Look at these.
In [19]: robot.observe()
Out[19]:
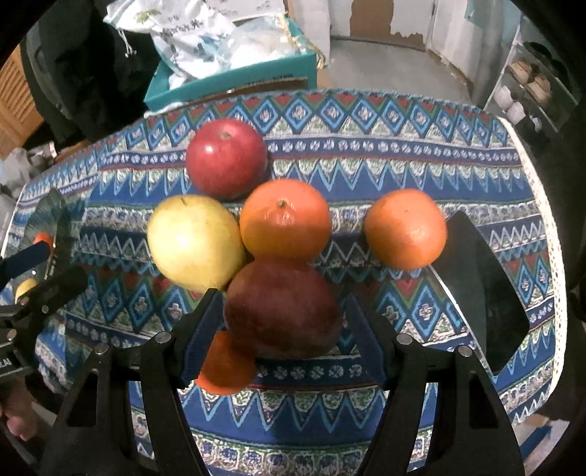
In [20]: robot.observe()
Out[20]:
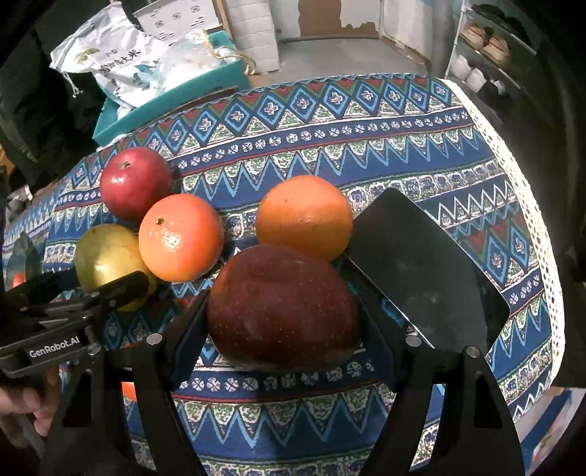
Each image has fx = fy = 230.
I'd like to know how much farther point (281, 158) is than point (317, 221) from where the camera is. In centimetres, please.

7.8cm more distance.

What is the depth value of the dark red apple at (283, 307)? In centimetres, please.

8.2cm from the camera.

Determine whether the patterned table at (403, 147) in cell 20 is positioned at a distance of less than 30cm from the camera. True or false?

true

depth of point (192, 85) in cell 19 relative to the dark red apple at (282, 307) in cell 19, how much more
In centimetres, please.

21.5cm more distance.

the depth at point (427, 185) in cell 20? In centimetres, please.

The camera is 17.1cm from point (427, 185) in cell 20.

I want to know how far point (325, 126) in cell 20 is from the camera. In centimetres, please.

I'd say 20.5cm.

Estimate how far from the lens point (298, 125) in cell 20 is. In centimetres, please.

About 20.7cm from the camera.

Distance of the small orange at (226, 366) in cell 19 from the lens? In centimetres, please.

12.0cm, roughly.

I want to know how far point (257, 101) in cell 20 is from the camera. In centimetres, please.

It's about 21.3cm away.

